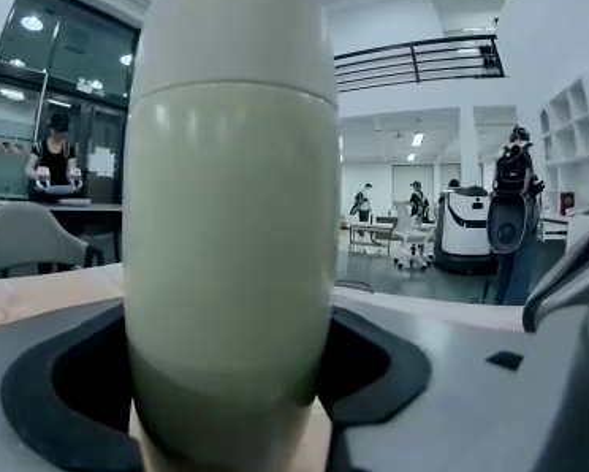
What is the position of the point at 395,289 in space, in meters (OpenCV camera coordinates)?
(1.080, 0.581, 2.675)

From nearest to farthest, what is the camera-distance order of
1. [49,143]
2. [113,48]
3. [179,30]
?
[179,30]
[49,143]
[113,48]

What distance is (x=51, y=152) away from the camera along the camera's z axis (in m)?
1.25

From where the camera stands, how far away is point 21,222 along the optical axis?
1.887 ft

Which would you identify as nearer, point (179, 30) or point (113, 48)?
point (179, 30)

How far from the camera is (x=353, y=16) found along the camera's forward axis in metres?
3.75

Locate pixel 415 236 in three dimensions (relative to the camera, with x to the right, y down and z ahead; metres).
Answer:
(1.590, 0.052, 3.216)

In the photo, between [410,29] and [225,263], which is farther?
[410,29]

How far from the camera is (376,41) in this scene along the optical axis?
372.0 centimetres

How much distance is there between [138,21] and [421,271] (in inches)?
260.22

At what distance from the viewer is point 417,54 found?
352.1 cm

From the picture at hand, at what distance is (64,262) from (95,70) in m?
4.40

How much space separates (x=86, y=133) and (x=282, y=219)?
4755mm

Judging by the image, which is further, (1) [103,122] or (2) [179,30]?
(1) [103,122]

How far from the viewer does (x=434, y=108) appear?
353.3 centimetres

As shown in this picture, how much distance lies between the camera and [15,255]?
21.37 inches

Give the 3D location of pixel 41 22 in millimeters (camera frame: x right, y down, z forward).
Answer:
(-3879, -3325, 1407)

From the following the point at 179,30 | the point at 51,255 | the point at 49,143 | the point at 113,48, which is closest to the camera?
the point at 179,30

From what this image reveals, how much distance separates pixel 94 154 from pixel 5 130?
1581 millimetres

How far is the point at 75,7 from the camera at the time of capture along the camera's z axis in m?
1.78

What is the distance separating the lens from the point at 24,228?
1.934ft

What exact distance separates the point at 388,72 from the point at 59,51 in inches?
233.59

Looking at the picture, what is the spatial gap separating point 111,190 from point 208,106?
4849mm
